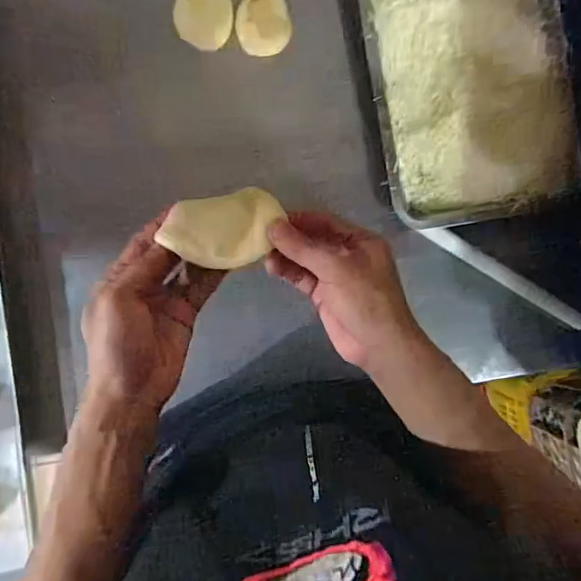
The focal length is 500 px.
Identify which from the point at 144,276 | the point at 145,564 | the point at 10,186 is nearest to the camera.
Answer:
the point at 145,564

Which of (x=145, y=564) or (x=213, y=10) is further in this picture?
(x=213, y=10)

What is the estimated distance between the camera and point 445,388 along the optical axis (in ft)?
1.178

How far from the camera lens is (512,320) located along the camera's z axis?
0.766 m

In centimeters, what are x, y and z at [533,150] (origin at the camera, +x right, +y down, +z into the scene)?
(29.2, -16.8, 58.7)

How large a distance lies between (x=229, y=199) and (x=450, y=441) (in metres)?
0.237

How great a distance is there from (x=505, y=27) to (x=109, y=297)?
0.552 metres

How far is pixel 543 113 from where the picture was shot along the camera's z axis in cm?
57.9

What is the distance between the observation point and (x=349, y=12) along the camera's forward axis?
59.7 centimetres

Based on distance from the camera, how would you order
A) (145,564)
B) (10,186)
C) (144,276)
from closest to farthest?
(145,564)
(144,276)
(10,186)

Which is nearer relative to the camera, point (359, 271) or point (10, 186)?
point (359, 271)

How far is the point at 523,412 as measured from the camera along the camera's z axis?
0.826 metres

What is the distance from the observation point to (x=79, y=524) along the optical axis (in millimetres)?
334

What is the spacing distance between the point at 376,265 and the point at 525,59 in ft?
1.299

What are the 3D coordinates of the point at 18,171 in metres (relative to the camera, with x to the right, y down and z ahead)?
(-0.313, -0.137, 0.579)

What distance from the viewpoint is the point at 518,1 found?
585 mm

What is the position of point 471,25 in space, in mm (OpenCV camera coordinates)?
(216, -317, 584)

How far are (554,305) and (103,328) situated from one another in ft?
1.804

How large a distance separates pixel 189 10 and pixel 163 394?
1.475 feet

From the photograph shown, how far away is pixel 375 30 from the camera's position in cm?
57.3

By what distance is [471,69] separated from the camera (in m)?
0.583

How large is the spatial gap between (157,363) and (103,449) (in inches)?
2.57

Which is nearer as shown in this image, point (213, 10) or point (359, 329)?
point (359, 329)
